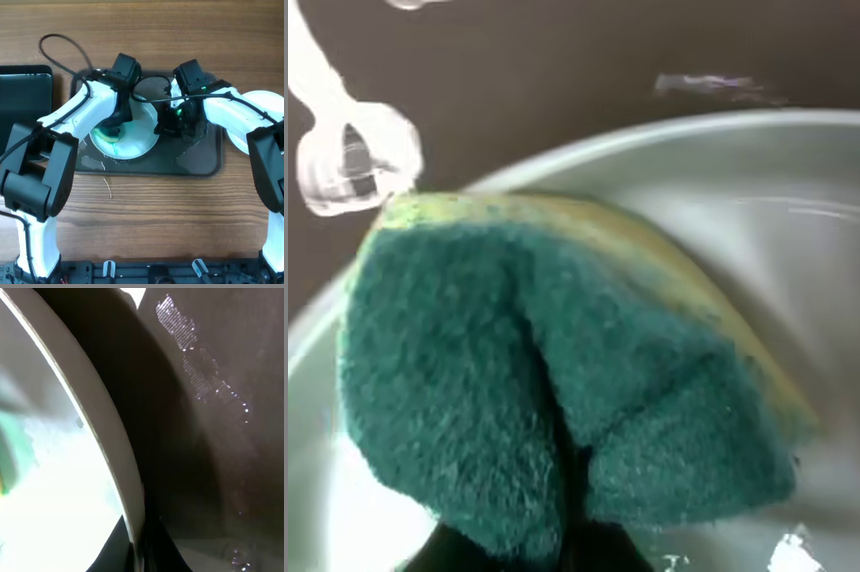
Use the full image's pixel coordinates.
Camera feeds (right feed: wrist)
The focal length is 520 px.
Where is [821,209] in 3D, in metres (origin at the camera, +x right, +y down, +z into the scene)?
(0.039, -0.012, 0.086)

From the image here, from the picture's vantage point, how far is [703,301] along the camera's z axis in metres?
0.082

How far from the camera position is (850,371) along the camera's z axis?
91 mm

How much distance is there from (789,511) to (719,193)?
0.060 metres

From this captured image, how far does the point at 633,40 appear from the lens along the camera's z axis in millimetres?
81

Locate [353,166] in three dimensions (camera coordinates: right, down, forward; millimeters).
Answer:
(-38, -21, 86)

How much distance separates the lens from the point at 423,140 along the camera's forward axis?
0.280ft

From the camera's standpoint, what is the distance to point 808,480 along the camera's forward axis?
96mm

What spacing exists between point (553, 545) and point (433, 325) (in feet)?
0.109

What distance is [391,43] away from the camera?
0.082m

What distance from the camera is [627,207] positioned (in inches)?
3.42

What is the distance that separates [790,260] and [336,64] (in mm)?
82

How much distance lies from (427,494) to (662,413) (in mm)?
34

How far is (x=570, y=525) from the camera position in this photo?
71 mm

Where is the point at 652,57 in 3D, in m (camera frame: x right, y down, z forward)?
(0.012, -0.036, 0.082)

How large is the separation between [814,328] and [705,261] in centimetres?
2.2

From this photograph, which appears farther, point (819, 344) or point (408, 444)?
point (819, 344)

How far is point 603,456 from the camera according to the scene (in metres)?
0.072

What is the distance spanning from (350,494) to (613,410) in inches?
2.53
